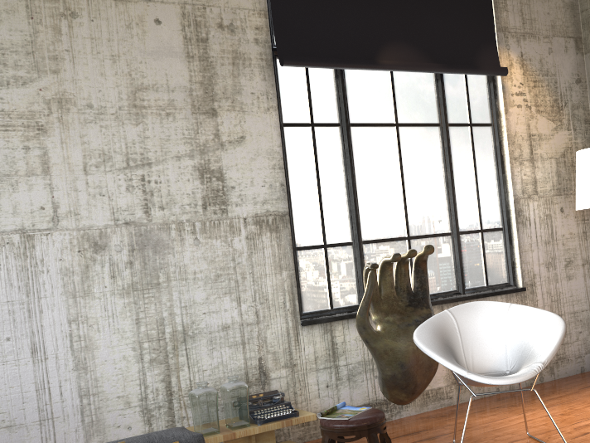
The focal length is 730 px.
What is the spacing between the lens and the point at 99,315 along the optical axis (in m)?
5.22

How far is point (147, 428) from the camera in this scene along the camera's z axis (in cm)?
529

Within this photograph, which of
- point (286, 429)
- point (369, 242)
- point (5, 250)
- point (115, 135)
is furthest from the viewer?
point (369, 242)

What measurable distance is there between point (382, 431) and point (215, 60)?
3.10 m

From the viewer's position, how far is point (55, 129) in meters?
5.21

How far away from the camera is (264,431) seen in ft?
16.6

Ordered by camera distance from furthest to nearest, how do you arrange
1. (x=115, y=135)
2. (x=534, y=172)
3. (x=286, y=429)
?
1. (x=534, y=172)
2. (x=286, y=429)
3. (x=115, y=135)

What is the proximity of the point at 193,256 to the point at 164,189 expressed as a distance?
1.79 ft

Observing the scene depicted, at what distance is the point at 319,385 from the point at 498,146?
3.05 m

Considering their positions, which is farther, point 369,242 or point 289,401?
point 369,242

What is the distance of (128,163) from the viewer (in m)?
5.42

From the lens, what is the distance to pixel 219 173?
18.9 feet

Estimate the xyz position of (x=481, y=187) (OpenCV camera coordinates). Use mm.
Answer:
(1820, -328, 7148)

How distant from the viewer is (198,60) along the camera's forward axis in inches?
227

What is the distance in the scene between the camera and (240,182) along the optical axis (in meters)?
5.83

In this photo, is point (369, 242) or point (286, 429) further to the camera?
point (369, 242)

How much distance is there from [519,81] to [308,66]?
8.15ft

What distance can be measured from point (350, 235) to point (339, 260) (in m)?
0.25

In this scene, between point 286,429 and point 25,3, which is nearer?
point 25,3

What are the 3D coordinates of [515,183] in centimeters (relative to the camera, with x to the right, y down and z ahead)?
(218, -37, 722)

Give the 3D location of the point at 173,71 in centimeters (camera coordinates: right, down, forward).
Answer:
(-91, -112, 566)

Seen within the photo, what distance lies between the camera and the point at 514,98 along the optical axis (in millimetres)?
7317

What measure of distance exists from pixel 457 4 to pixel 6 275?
15.4 feet
